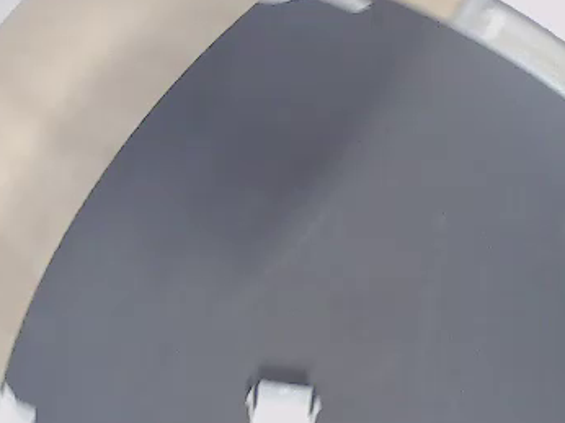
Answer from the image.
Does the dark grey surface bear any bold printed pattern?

No, it appears largely plain, with only soft shading and faint streaks.

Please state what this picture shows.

The picture shows a broad, dark grey surface with a curved edge, with a beige area beyond it and a small white object at the bottom of the frame.

Depth of the point @ (281, 407) from the viewer?

about 6.9 inches

What's the distance to the spot at pixel (258, 286) from the camera position?

about 8.1 inches

What's the camera's distance to the spot at pixel (41, 301)?

about 7.9 inches

Estimate the camera's range to the spot at pixel (405, 211).

about 8.6 inches

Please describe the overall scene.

A smooth, dark grey surface fills most of the view, and a soft shadow darkens its upper part. A blurred beige area lies beyond its curved left edge, while pale, indistinct shapes appear along the upper right. A white object is partly visible at the bottom edge, and another pale shape is visible in the lower left corner.

